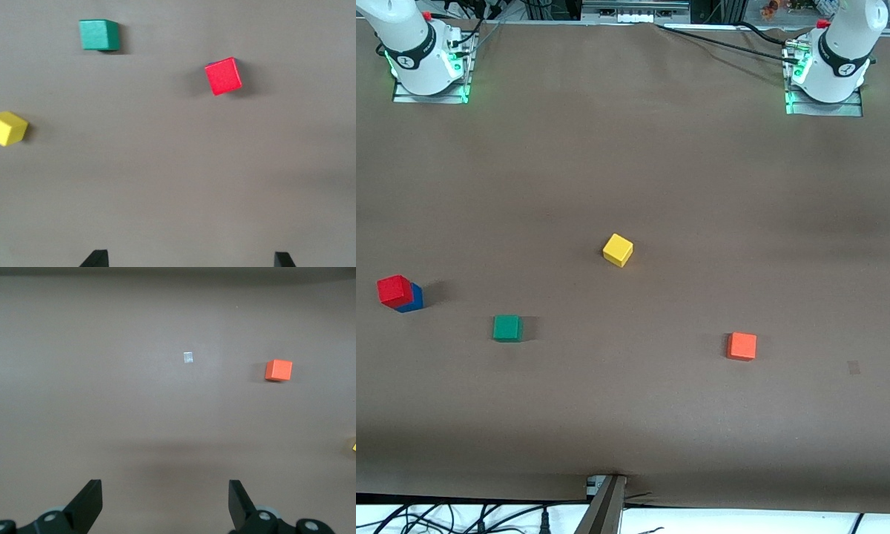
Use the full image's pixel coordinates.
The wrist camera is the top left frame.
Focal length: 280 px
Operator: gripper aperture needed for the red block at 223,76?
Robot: 5.4 centimetres.
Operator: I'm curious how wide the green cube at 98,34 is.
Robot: 6.8 centimetres.
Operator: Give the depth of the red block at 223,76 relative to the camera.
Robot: 48.5 centimetres.
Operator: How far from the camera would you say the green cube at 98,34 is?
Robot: 49.6 centimetres.
